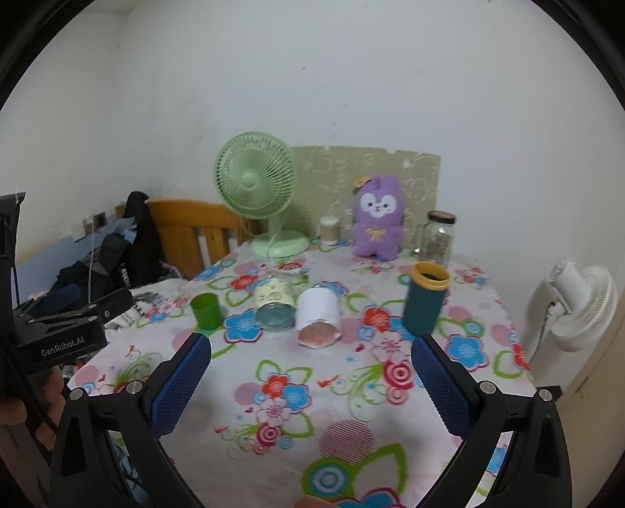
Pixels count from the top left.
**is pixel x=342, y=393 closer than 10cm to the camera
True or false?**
false

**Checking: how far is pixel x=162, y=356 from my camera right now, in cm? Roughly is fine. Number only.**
31

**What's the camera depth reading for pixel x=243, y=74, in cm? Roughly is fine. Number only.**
58

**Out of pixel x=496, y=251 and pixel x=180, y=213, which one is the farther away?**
pixel x=180, y=213

